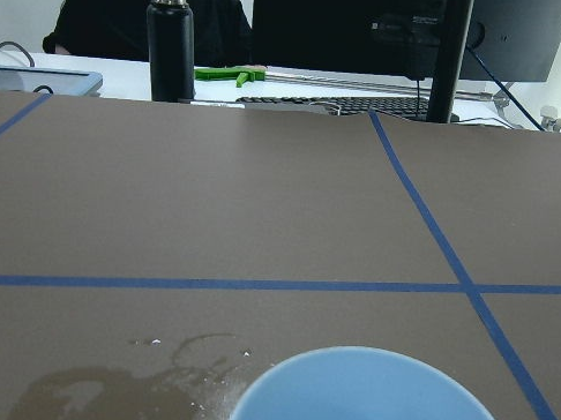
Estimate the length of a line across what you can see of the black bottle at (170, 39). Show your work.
Real size ≈ 6.8 cm
Edge pixels: (148, 39), (193, 39)
Apparent size = 193 - 148 = 45 px
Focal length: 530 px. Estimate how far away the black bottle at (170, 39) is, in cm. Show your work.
Depth = focal length * real size / apparent size = 530 * 6.8 / 45 = 80.1 cm
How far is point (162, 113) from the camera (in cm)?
62.2
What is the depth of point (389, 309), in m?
0.337
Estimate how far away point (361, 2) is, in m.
0.756
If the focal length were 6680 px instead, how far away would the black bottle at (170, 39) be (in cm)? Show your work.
Depth = focal length * real size / apparent size = 6680 * 6.8 / 45 = 1009.4 cm
